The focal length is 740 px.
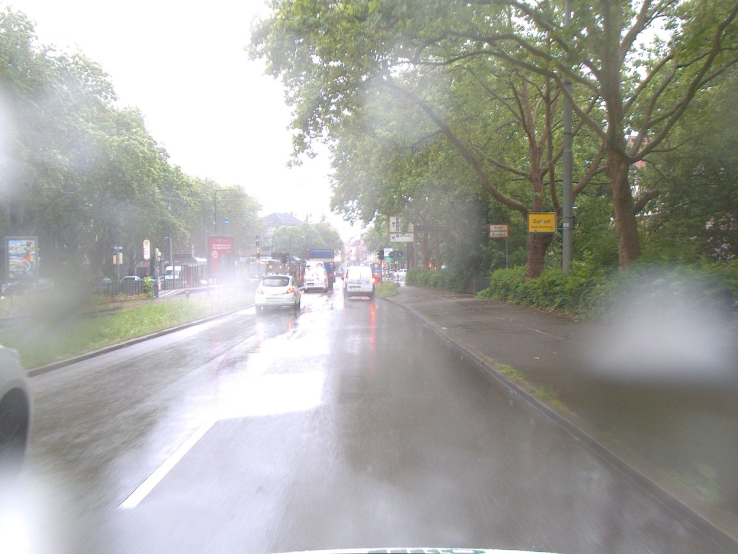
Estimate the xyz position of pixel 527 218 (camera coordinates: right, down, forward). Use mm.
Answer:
(5288, -1872, 24703)

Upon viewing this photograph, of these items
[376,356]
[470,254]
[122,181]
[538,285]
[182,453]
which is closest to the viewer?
[182,453]

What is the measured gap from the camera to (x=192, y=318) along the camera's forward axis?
904 inches

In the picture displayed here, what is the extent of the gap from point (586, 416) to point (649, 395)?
53.9 inches

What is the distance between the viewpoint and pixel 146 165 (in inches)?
2617

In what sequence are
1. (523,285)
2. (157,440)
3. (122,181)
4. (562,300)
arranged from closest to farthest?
(157,440), (562,300), (523,285), (122,181)

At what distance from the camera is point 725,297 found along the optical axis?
12.9 meters

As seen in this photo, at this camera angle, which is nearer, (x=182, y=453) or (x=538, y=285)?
(x=182, y=453)

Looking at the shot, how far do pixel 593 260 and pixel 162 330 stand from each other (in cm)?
1193

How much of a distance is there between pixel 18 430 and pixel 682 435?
539 centimetres

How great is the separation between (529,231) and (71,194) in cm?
5064

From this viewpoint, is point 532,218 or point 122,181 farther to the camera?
point 122,181

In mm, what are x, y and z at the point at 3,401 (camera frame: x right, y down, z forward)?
(-2485, 805, 5133)

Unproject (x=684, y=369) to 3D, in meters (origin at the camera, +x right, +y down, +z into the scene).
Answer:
(4.48, 1.25, 10.48)

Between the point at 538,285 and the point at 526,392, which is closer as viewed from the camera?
the point at 526,392

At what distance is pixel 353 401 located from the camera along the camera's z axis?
897 centimetres

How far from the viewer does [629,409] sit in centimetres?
784

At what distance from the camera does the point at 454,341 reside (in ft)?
55.7

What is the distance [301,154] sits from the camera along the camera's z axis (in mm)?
29027

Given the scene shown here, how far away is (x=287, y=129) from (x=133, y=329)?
13.6 metres

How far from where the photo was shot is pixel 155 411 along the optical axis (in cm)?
840

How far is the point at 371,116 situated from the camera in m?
34.0

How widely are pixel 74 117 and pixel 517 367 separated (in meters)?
52.8
